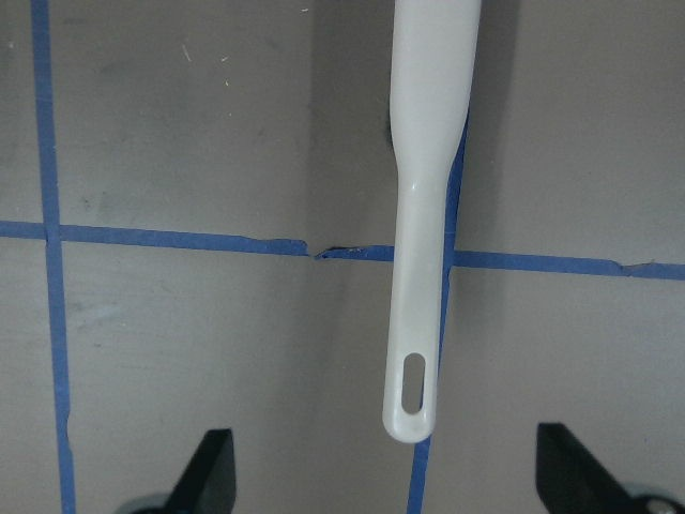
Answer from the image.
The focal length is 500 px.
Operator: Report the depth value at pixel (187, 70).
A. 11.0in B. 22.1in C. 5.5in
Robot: A. 11.0in
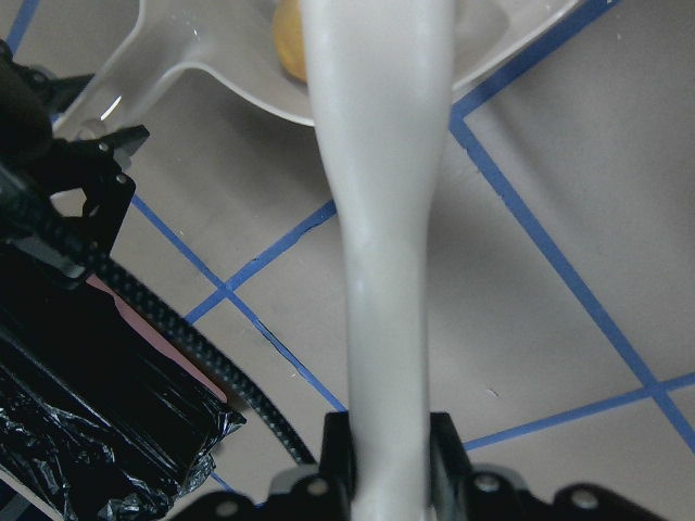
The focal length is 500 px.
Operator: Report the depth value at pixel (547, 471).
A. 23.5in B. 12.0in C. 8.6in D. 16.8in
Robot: D. 16.8in
